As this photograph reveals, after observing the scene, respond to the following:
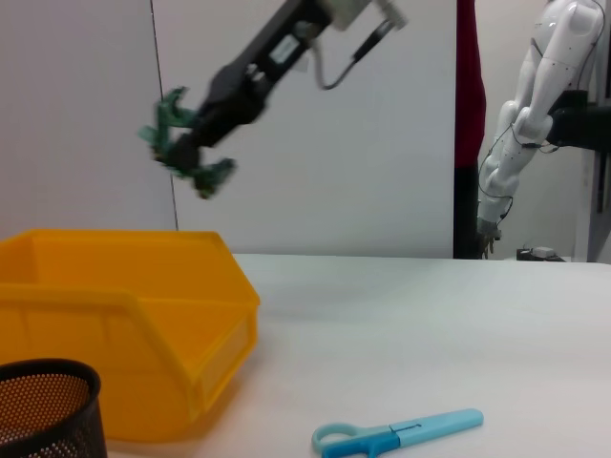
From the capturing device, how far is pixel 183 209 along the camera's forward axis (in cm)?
87.0

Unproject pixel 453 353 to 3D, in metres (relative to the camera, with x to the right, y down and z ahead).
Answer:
(0.137, 0.109, 0.517)

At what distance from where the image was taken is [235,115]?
521mm

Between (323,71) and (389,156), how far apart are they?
143 millimetres

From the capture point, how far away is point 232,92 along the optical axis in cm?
50.5

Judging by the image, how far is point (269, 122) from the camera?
80.3 cm

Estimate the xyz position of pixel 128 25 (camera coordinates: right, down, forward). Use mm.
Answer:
(-223, -269, 766)

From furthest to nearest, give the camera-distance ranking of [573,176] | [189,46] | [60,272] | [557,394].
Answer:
[573,176] → [189,46] → [60,272] → [557,394]

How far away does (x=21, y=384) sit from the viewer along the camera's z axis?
314mm

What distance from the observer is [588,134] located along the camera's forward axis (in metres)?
1.819

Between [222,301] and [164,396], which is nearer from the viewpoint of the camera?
[164,396]

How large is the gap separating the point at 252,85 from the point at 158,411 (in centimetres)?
28.8

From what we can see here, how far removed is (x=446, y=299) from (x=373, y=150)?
240 mm

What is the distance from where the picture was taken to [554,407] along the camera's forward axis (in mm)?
427

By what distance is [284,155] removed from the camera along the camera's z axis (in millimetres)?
810

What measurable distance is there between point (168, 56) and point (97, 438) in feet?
2.073
